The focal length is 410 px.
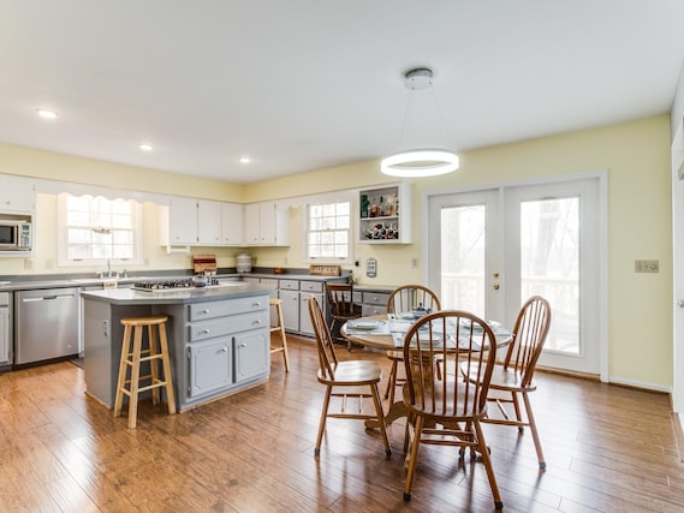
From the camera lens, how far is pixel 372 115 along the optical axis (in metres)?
3.62

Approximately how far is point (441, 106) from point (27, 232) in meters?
4.49

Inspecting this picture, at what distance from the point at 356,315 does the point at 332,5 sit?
11.1ft

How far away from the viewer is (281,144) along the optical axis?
14.7 feet

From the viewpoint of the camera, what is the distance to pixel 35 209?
445 cm

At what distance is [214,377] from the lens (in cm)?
322

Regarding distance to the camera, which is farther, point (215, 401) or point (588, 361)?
point (588, 361)

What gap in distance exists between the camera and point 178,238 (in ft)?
19.0

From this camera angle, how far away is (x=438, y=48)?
8.15 feet

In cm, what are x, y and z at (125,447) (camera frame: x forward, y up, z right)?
(250, -120, -136)

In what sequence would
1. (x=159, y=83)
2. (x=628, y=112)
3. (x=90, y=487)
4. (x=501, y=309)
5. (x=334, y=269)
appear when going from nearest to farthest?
(x=90, y=487) < (x=159, y=83) < (x=628, y=112) < (x=501, y=309) < (x=334, y=269)

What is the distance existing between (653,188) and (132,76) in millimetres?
4264

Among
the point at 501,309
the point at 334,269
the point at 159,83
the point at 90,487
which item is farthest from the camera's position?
the point at 334,269

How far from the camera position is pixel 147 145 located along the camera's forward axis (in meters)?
4.38

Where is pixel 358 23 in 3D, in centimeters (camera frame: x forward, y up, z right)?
(222, 126, 9)

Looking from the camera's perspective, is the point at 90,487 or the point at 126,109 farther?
the point at 126,109

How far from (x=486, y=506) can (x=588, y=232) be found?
293cm

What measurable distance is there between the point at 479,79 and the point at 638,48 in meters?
0.90

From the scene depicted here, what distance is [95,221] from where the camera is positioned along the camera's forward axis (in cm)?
527

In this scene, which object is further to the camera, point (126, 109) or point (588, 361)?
point (588, 361)

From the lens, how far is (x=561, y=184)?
13.5 feet

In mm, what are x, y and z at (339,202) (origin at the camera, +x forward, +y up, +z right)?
(5659, 749, -40)

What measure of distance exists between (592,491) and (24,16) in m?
3.87
